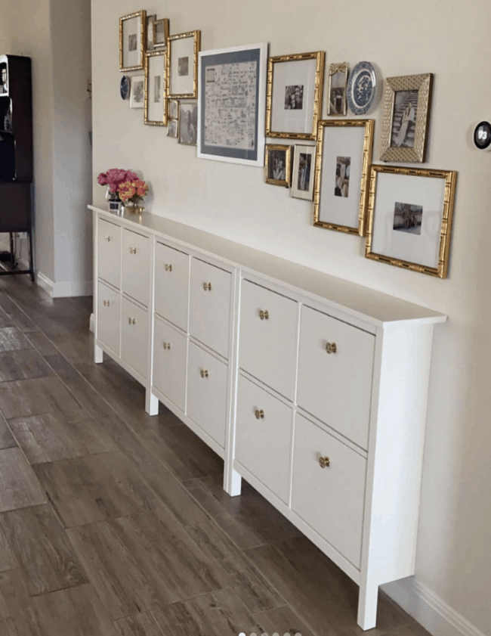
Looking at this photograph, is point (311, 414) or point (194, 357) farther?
point (194, 357)

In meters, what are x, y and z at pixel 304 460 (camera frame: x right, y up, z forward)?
(0.19, -0.46, 2.39)

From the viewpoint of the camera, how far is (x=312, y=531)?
2373mm

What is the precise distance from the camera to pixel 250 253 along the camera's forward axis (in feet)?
9.86

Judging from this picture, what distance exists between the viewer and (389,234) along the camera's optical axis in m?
2.33

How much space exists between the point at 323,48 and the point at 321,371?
1.14m

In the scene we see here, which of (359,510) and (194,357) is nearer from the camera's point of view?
(359,510)

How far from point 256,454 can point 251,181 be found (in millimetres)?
1152

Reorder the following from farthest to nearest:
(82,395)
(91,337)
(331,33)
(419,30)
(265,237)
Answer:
(91,337) → (82,395) → (265,237) → (331,33) → (419,30)

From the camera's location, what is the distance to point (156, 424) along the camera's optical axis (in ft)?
11.9

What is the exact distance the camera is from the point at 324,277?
259 centimetres

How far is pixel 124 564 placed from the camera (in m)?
2.46

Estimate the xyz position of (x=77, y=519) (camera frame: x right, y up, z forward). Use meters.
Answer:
(-0.61, -0.73, 2.72)

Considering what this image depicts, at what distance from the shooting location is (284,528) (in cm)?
272

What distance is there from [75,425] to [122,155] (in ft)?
5.78

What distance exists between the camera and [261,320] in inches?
103

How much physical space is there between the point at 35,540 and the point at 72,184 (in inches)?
158

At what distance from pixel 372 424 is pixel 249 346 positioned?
2.48ft

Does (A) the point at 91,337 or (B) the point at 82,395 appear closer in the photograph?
(B) the point at 82,395

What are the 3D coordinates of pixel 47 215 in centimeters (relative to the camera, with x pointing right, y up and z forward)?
(-166, 86, 627)

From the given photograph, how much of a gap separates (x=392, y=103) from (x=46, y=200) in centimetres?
455

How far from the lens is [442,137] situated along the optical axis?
2090 mm

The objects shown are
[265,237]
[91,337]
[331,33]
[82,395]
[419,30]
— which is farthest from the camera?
[91,337]
